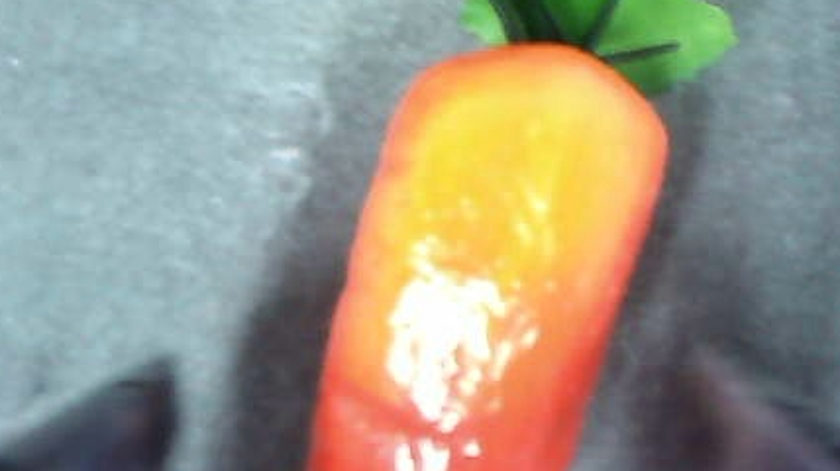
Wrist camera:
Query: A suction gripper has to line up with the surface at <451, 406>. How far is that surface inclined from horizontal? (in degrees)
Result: 17°
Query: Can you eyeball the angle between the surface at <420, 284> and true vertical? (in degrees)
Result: 73°
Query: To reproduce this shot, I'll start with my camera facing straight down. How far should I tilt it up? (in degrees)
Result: 14°
